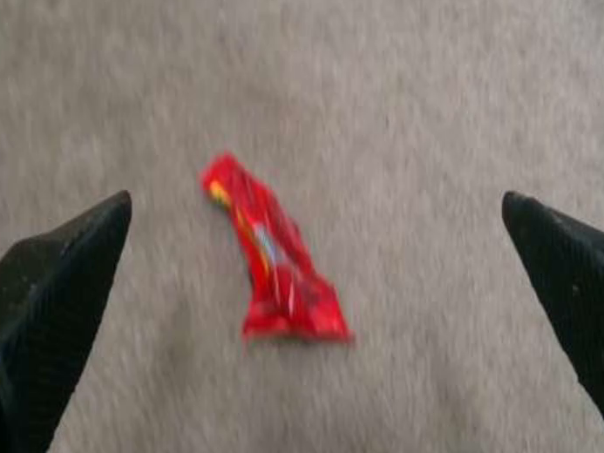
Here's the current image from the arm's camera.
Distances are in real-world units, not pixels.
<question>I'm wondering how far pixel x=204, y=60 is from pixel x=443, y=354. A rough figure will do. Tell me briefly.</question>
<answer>The distance from pixel x=443, y=354 to pixel x=204, y=60 is 18 centimetres.</answer>
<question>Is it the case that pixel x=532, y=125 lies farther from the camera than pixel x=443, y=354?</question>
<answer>Yes</answer>
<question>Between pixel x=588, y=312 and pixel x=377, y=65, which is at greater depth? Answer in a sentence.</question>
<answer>Of pixel x=588, y=312 and pixel x=377, y=65, the one farther from the camera is pixel x=377, y=65.</answer>
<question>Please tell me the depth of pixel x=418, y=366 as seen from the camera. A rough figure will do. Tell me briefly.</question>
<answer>From the lens, pixel x=418, y=366 is about 22 centimetres away.</answer>
